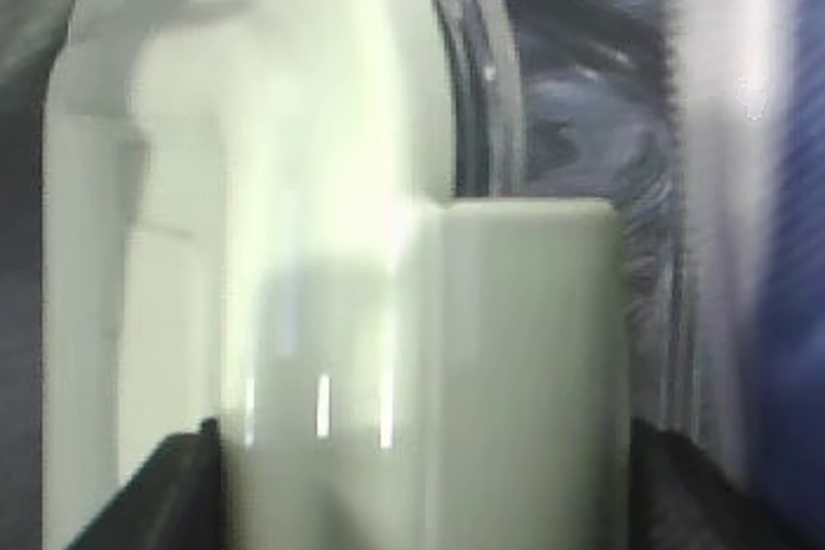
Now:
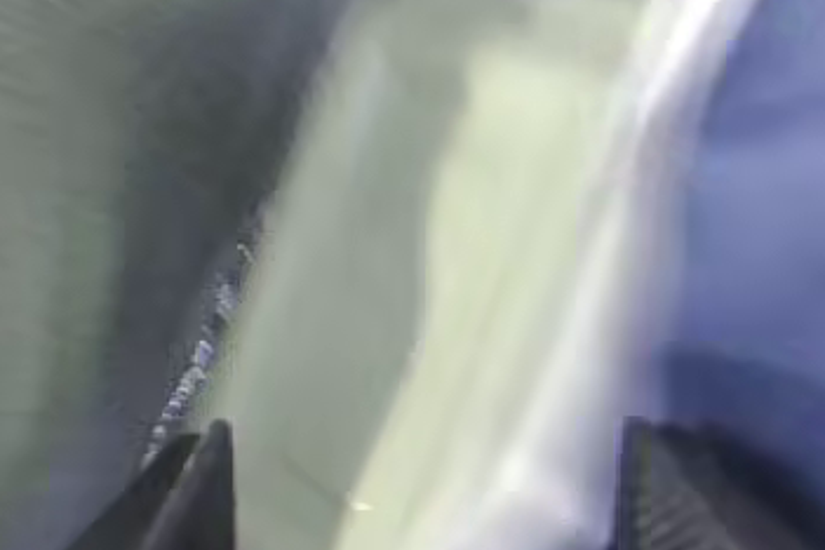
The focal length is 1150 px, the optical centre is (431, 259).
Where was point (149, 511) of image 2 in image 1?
on the gripper
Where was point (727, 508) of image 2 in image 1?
on the gripper
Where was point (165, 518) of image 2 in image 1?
on the gripper
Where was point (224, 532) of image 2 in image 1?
on the gripper
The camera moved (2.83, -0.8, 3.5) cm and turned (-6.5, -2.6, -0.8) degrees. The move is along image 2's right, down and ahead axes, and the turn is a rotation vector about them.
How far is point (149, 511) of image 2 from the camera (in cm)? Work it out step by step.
Same point in image 1: it moves with the camera, so can't triangulate
Depth: about 9.7 cm
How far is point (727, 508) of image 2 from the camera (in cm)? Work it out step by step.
Same point in image 1: it moves with the camera, so can't triangulate
Depth: about 9.6 cm
